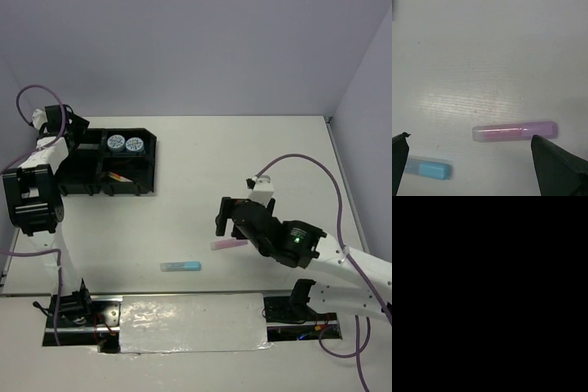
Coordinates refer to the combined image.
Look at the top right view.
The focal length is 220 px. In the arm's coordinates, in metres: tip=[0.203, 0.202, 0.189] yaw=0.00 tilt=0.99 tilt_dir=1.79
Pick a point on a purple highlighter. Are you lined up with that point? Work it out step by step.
Purple highlighter: at (515, 132)
Where the gripper would land if lowered vertically: (510, 136)
Offset right in the picture ≈ 0.007 m
Offset up in the picture ≈ 0.006 m
Picture right, in the arm's axes = (cos(yaw), sin(yaw)) = (cos(0.00), sin(0.00)) = (1.000, 0.000)
Picture up, in the arm's axes = (-sin(yaw), cos(yaw)) = (0.000, 1.000)
Move = offset right × picture right + offset up × picture up = 0.007 × (1.000, 0.000) + 0.006 × (0.000, 1.000) = (0.007, 0.006) m
New position = tip + move = (0.203, 0.202) + (0.007, 0.006) = (0.210, 0.208) m
Distance to move = √(0.007² + 0.006²) = 0.009 m
Lined up (within 0.02 m)? 0.009 < 0.02, so yes
